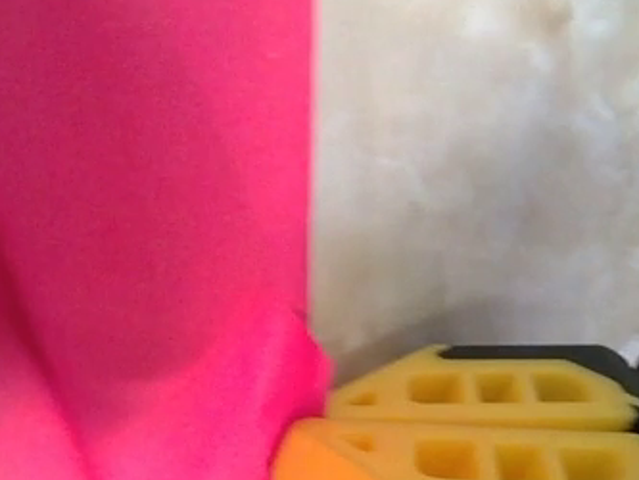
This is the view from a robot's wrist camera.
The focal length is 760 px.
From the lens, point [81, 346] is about 4.3 inches away.
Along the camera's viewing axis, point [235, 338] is 5.0 inches out.
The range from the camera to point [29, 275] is 4.0 inches.
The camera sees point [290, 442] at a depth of 4.9 inches.
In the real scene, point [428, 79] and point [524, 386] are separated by 2.4 inches, point to point.
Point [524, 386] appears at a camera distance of 5.2 inches.
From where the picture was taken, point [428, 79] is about 5.9 inches away.
